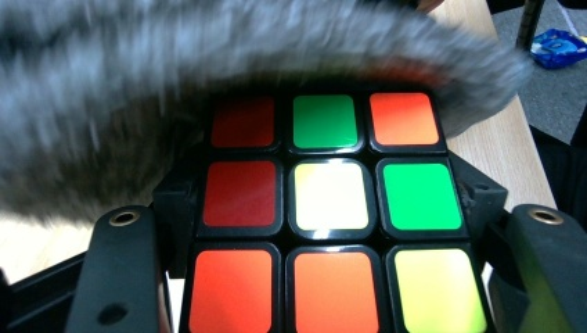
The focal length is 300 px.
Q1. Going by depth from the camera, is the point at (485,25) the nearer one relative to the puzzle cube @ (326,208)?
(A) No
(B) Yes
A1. (A)

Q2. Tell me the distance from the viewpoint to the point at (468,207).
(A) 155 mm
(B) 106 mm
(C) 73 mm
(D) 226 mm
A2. (C)

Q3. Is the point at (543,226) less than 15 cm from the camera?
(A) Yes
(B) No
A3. (A)

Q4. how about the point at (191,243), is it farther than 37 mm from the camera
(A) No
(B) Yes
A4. (B)

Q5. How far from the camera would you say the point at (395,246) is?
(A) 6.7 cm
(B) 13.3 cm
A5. (A)

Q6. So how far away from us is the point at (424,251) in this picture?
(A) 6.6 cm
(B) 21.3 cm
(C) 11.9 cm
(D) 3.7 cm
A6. (A)

